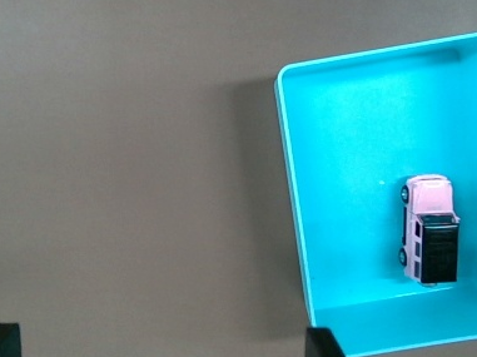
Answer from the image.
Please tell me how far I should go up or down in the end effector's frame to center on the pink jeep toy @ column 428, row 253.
Down by 0.082 metres.
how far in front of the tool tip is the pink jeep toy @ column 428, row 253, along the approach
Around 0.350 metres.
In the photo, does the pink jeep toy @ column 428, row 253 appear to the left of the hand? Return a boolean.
False
